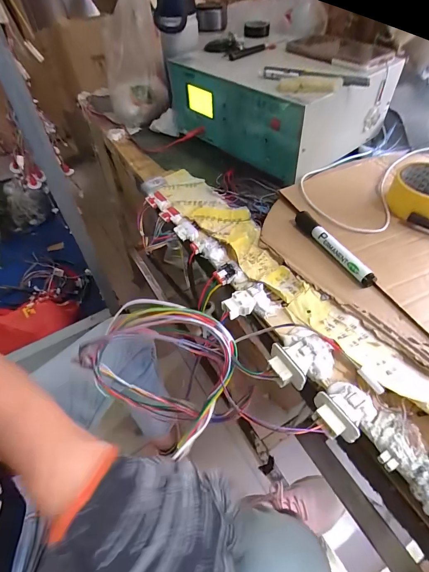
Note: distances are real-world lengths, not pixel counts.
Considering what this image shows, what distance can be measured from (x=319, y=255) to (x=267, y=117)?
24.1 cm

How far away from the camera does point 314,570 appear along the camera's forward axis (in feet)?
0.966

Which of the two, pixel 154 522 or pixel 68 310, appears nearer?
pixel 154 522

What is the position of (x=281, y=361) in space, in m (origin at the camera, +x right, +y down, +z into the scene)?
(0.061, 0.068, 0.278)

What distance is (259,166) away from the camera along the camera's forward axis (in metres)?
0.520

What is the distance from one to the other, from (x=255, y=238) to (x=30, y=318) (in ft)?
2.883

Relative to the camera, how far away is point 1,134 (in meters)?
1.633

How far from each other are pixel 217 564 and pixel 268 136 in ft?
1.699

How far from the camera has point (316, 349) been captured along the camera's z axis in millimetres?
282

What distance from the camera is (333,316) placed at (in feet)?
1.062

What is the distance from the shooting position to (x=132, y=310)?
0.991ft

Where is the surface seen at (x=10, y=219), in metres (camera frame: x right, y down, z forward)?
(-0.964, -0.317, 1.462)

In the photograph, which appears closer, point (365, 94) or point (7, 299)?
point (365, 94)

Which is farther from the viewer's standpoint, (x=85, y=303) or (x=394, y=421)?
(x=85, y=303)

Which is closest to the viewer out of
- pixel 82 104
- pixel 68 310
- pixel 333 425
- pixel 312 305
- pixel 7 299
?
pixel 333 425

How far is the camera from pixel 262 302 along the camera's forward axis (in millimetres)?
333

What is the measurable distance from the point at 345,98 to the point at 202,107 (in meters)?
0.249

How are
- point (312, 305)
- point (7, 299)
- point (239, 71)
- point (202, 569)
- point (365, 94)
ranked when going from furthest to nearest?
point (7, 299) > point (239, 71) > point (365, 94) > point (312, 305) > point (202, 569)

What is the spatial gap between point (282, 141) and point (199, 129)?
0.603 feet

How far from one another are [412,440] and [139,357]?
56.2 cm

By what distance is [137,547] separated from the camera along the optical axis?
18.4 cm

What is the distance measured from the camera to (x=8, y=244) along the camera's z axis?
1458 millimetres

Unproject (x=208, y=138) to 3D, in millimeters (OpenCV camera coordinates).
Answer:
(-11, -278, 581)
